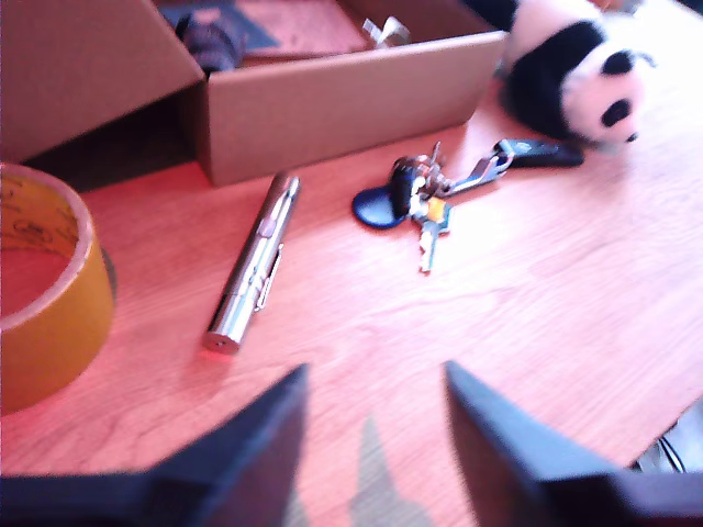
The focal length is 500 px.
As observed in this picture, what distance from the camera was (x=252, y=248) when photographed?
0.239 m

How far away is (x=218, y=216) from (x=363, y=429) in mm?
137

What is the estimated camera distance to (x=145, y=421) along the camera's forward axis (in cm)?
19.6

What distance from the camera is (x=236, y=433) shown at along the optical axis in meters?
0.093

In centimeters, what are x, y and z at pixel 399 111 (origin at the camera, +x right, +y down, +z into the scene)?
(2.2, -10.4, 31.8)

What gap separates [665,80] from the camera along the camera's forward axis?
1.635 ft

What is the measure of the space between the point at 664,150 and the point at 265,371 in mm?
376

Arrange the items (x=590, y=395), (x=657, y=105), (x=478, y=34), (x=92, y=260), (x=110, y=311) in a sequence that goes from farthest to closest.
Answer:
(x=657, y=105)
(x=478, y=34)
(x=590, y=395)
(x=110, y=311)
(x=92, y=260)

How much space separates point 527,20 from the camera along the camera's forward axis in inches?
15.12

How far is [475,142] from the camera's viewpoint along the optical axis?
36.3cm

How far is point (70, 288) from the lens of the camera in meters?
0.170

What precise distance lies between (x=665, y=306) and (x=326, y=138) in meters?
0.224

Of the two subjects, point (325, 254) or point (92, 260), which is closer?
point (92, 260)

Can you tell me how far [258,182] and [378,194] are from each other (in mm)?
71

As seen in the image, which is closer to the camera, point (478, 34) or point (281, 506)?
point (281, 506)

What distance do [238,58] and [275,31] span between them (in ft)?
0.292

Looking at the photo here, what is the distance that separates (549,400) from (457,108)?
8.34 inches

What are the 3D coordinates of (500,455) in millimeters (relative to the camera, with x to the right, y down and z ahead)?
(25, 33, 91)

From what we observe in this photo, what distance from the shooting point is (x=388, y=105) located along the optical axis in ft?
1.009

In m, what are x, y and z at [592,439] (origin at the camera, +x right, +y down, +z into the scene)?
(0.105, 0.077, 0.231)

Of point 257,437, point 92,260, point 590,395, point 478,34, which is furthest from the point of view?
point 478,34

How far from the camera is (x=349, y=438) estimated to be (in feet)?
0.682

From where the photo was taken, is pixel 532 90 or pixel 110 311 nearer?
pixel 110 311
